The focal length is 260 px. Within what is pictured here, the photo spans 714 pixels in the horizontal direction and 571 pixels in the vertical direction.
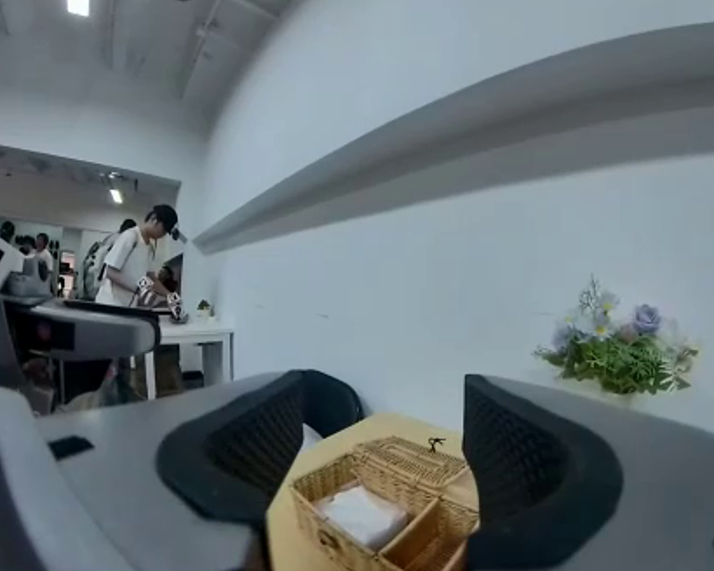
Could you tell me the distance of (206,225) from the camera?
1.96 metres

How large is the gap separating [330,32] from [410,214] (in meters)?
0.86

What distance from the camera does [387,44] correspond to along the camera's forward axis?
0.54m

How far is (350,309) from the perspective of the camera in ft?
2.85

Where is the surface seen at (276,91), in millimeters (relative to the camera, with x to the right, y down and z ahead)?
(-436, -966, 1104)

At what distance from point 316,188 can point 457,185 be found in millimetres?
623

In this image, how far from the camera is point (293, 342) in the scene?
114.4 cm

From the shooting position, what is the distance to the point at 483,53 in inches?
13.75

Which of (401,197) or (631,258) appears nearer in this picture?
(631,258)

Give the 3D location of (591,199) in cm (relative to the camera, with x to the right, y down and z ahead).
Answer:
(44.1, -15.3, 36.6)

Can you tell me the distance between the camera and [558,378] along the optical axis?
41.9 cm

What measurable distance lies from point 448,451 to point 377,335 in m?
0.37

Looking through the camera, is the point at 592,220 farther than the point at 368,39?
No

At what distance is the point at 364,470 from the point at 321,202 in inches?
35.52

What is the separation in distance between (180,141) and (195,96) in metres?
0.58

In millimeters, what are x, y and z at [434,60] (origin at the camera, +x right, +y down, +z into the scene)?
(160, -490, 433)

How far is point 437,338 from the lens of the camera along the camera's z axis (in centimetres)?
62.6

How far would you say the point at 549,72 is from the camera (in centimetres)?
29.8

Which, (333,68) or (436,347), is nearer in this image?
(436,347)

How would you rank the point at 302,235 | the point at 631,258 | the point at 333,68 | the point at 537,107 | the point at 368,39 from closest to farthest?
the point at 631,258 → the point at 537,107 → the point at 368,39 → the point at 333,68 → the point at 302,235

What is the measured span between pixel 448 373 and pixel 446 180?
0.48 meters

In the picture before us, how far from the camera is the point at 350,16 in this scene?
26.76 inches

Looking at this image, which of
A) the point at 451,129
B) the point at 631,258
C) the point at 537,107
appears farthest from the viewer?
the point at 451,129
